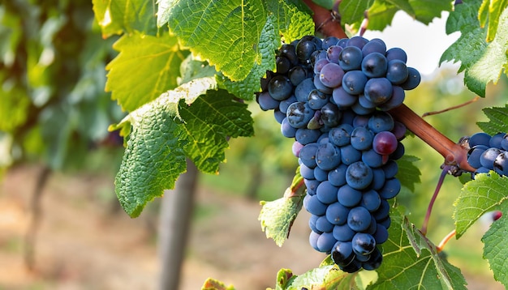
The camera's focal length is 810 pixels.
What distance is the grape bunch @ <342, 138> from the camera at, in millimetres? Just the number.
547
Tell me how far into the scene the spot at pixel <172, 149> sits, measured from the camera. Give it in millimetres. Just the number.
609
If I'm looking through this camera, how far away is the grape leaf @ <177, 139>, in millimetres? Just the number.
612
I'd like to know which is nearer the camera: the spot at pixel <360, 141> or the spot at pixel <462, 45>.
spot at pixel <360, 141>
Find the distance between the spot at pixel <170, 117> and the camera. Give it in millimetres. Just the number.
612
